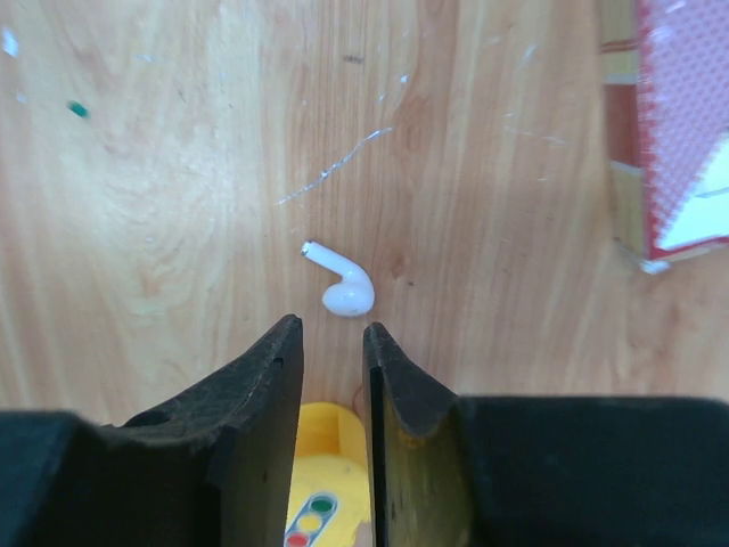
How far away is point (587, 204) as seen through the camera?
0.18 m

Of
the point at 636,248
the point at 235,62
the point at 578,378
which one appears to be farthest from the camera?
the point at 578,378

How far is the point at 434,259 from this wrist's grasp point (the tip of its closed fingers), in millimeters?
52

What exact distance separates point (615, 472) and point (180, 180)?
15.7 cm

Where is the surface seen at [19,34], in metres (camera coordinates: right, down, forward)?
(-0.103, -0.071, 0.141)

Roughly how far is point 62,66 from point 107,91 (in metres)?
0.01

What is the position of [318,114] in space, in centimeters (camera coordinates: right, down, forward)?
(-1.5, -5.1, 15.7)

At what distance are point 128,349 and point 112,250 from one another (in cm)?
4.0

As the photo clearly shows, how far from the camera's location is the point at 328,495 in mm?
175

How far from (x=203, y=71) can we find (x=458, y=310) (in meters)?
0.12

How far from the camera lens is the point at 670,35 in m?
0.14

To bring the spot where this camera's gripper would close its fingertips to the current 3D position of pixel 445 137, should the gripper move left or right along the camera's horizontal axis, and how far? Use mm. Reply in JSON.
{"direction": "right", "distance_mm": 37}

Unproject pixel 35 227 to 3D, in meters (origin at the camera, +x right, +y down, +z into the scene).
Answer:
(-0.112, -0.016, 0.162)

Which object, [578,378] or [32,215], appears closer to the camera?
[32,215]

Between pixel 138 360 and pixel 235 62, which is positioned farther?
pixel 138 360

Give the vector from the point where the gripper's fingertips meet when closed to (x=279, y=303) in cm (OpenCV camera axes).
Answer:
(-2.1, -0.6, 3.1)

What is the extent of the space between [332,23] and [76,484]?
0.14 meters

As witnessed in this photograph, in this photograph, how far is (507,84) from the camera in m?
0.16

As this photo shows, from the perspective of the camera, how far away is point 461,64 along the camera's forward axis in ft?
0.51

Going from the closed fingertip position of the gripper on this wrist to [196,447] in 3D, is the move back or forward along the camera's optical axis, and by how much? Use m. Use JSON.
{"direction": "back", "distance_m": 0.096}

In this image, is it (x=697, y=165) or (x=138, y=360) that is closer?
(x=697, y=165)

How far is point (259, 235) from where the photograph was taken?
6.70 inches

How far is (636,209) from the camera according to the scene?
163mm

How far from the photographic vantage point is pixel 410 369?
0.332ft

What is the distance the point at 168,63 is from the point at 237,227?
0.182 ft

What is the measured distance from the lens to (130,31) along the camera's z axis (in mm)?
143

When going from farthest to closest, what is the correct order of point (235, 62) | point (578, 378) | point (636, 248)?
point (578, 378) > point (636, 248) > point (235, 62)
